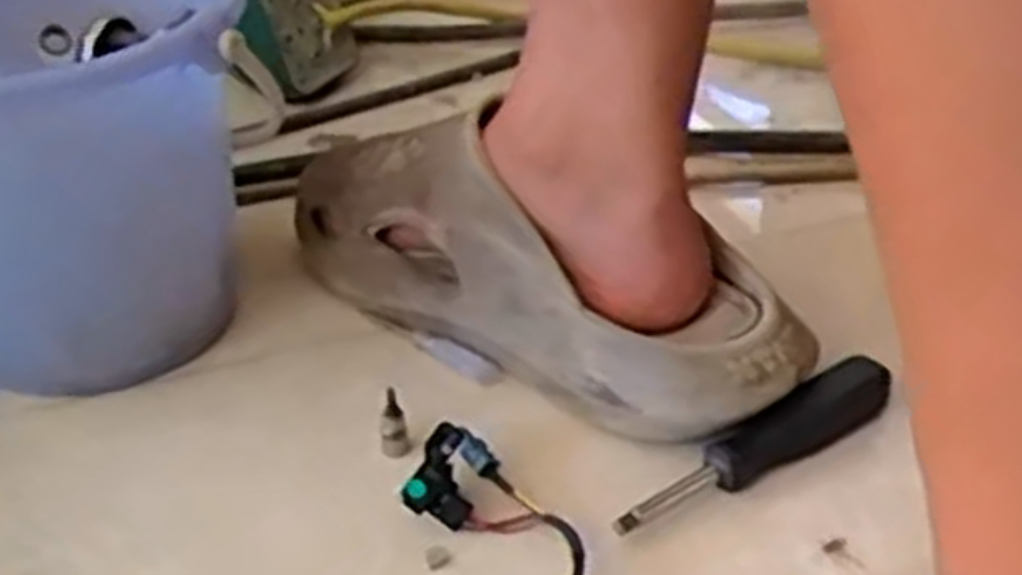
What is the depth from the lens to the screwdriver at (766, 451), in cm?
53.3
